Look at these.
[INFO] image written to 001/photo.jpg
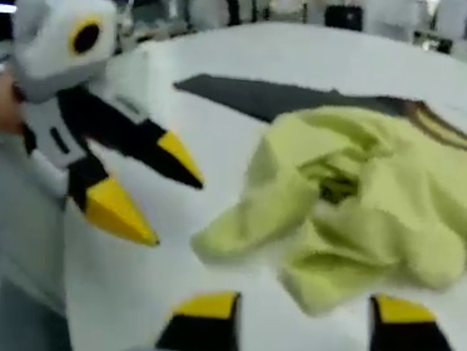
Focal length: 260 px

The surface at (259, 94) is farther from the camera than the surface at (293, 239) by 9.4 inches.
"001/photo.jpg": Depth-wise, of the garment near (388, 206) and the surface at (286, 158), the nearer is the garment near (388, 206).
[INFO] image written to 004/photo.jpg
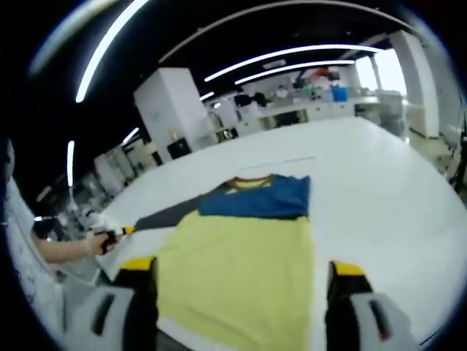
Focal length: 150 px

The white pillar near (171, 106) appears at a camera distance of 94.2 inches.
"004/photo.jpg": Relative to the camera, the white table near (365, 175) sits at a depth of 12.0 inches.
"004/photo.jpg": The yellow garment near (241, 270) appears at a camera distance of 9.2 inches.
